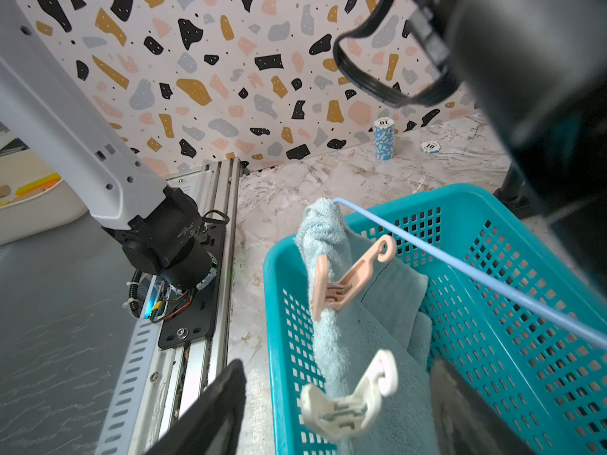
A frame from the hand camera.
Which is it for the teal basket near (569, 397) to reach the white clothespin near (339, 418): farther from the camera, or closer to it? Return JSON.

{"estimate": "closer"}

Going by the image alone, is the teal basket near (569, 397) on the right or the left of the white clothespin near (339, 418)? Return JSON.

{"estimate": "right"}

